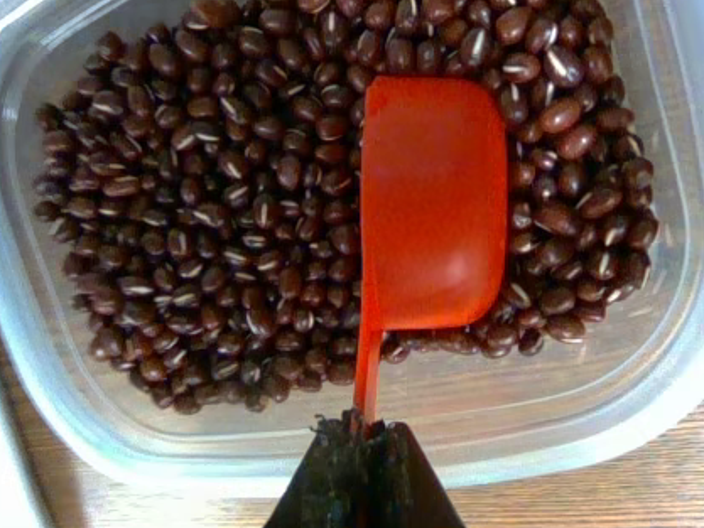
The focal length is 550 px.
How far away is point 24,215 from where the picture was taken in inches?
5.50

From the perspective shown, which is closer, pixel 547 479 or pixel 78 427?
pixel 78 427

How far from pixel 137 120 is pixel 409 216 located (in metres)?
0.072

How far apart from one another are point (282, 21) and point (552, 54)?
0.059 meters

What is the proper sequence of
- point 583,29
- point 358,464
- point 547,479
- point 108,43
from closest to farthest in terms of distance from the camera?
point 358,464 → point 583,29 → point 108,43 → point 547,479

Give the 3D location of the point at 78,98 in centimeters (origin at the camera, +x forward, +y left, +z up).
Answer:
(13.7, 6.8, 4.1)

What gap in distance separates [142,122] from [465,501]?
0.152 m

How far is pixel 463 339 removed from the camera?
120 mm

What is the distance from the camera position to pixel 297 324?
0.132 m

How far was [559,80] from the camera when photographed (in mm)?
106

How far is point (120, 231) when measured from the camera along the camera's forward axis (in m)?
0.138

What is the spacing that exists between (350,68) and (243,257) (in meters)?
0.051

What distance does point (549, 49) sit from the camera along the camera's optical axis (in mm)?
106

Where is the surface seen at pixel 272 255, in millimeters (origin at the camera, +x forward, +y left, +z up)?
(131, 19, 2)

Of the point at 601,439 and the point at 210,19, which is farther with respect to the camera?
the point at 210,19

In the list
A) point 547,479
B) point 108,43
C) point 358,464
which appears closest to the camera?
point 358,464

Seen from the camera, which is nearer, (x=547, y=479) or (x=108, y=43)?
(x=108, y=43)

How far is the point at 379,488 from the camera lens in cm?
7.8

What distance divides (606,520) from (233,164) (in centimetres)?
15.0

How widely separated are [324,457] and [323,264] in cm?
5.8

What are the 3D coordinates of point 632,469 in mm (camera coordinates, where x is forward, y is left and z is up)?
(158, -82, -60)

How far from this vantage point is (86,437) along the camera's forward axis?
0.135 m

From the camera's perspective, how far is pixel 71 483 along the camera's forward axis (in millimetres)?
265
